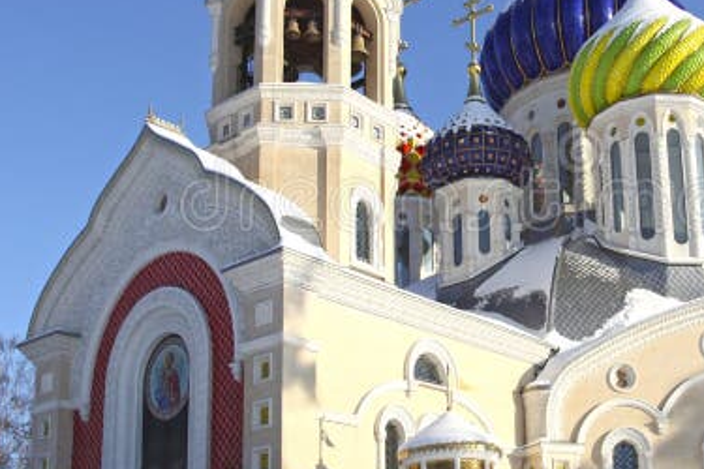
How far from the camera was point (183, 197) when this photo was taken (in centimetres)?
1857

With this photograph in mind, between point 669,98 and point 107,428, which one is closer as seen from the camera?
point 107,428

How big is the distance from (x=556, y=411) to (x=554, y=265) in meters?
3.23

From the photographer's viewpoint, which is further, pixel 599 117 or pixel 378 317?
pixel 599 117

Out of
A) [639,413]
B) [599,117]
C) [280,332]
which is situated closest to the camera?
[280,332]

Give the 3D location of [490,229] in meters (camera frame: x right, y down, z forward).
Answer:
(2.57, -0.09, 24.47)

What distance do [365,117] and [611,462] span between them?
6.52 meters

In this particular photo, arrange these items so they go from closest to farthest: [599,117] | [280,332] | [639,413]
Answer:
[280,332] < [639,413] < [599,117]

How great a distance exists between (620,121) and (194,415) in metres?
9.81

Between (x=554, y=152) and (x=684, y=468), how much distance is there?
8.88 metres

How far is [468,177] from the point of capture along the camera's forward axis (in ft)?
81.1

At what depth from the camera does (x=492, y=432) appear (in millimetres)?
18988

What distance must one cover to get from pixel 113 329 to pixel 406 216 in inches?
423

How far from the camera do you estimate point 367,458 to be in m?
16.8

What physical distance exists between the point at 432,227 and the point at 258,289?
12.3 meters

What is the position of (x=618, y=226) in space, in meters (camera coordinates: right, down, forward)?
(4.64, -0.14, 22.88)

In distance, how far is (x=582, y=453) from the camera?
19.3 metres

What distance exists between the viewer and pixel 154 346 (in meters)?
18.8

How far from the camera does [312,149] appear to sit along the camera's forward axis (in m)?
20.4

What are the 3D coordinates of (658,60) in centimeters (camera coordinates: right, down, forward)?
(529, -300, 2259)

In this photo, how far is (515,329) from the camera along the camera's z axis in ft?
64.6

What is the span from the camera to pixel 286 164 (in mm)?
20331
